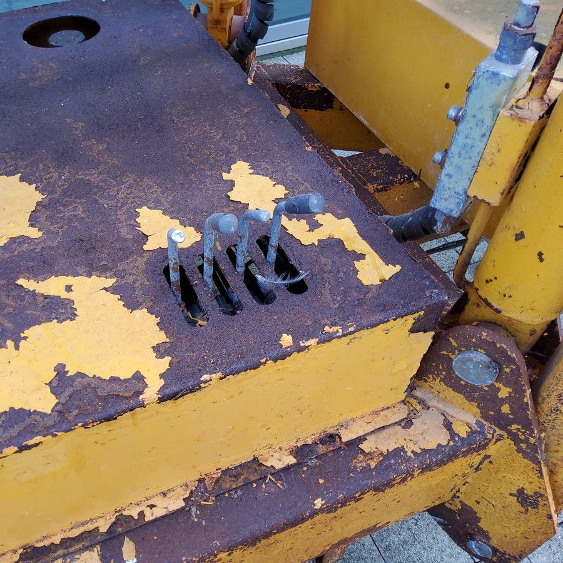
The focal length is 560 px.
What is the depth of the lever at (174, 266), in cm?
63.2
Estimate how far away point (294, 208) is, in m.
0.623
